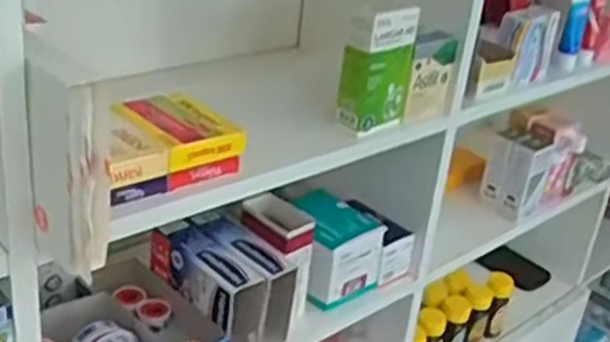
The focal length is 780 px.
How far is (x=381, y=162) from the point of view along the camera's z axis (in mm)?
948

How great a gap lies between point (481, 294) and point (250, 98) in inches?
17.95

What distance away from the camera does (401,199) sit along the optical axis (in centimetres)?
93.7

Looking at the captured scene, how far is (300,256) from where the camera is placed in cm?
82.4

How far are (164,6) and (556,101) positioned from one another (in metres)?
0.582

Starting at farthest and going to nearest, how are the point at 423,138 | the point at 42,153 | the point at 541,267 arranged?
the point at 541,267 → the point at 423,138 → the point at 42,153

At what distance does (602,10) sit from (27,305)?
862mm

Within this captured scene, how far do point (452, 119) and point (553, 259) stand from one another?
596 mm

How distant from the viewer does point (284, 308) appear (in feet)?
2.606

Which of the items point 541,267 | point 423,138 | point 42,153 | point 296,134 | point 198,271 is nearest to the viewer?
point 42,153

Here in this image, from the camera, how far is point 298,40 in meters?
0.991

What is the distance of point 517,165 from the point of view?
107.7cm

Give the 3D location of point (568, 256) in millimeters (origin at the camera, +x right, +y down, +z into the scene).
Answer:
(458, 150, 1341)

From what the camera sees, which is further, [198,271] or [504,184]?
[504,184]

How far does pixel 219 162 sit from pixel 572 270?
910 millimetres

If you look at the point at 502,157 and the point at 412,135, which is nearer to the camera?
the point at 412,135

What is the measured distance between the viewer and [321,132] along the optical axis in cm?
99.9

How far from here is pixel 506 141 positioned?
1.076 meters

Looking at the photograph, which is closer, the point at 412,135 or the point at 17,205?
the point at 17,205

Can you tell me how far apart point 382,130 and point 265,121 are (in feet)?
0.751

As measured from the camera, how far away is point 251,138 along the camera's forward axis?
3.184ft

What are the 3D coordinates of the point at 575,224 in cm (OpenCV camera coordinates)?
(46.0, 9.1, 131.2)

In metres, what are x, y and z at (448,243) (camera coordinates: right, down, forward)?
(0.233, 0.118, 1.262)
